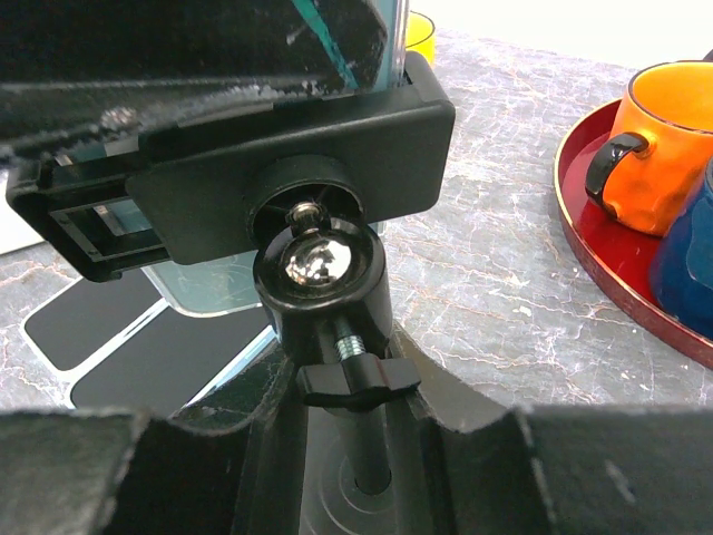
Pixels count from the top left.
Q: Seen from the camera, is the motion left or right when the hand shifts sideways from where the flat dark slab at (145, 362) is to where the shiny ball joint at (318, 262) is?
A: right
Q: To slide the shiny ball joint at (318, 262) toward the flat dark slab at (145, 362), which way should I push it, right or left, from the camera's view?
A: left
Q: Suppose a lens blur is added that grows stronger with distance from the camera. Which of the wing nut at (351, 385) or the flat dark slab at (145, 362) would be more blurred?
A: the flat dark slab
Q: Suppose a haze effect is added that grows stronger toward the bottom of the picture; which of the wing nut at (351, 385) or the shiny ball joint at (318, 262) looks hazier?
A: the wing nut
